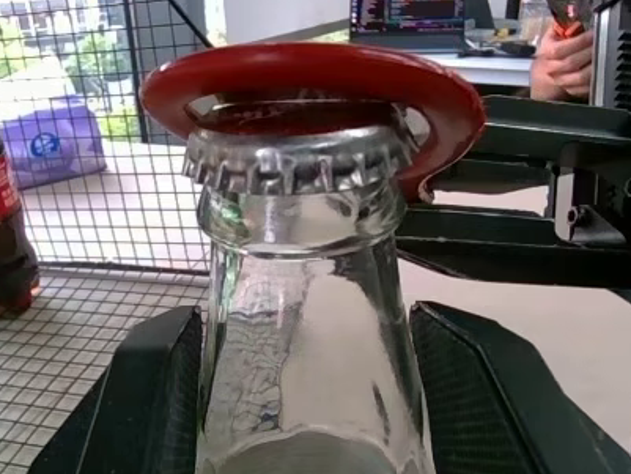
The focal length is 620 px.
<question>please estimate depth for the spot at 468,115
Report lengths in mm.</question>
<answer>82</answer>
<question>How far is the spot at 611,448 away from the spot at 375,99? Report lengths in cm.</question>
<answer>5</answer>
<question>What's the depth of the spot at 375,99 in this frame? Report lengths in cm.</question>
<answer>8</answer>
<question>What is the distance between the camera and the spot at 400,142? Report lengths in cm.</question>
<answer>9</answer>
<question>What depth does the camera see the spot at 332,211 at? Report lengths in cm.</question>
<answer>8</answer>
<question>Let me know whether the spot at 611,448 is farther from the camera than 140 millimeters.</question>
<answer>No.</answer>
